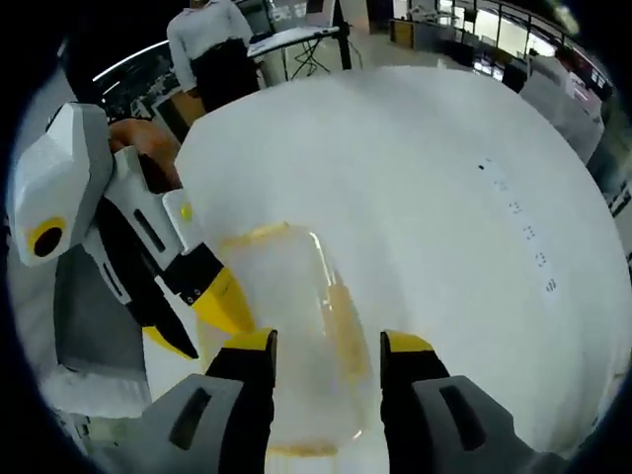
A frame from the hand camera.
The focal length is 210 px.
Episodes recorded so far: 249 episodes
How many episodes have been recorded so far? 249 episodes
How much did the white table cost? The photo can't show what the table cost.
I wonder if the point at (384, 173) is further away from the camera than the point at (318, 297). (yes/no) Yes.
Which has the larger distance to the camera, the container located at (291, 326) or the point at (374, 92)? The point at (374, 92).
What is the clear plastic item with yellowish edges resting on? The white table
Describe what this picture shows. A wide-angle view of a white table in an office-like room, with a clear plastic item with yellowish edges on it, yellow-tipped grippers nearby and a person standing in the background.
How far back from the lens is the yellow latch located at (346, 331)? A rough figure will do. Around 187 mm.
The point at (214, 220) from the container located at (291, 326), distance? A rough figure will do. Around 190 mm.
